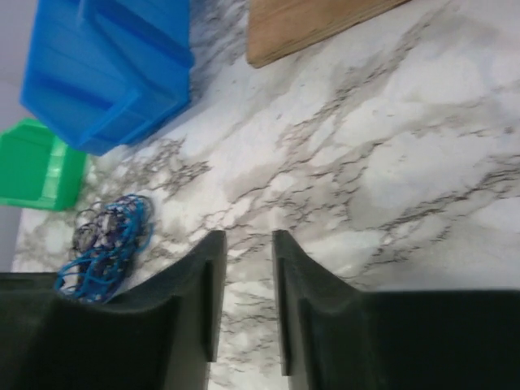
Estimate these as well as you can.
Q1. Turning the photo upside down by spinning it 180 degrees, on which side would the blue bin seen at (x=110, y=61) appear, right or left? Answer in JSON.
A1. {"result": "right"}

Q2. Would the blue bin seen at (x=110, y=61) have to move leftward in the picture to reach its centre? Answer in JSON.
A2. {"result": "no"}

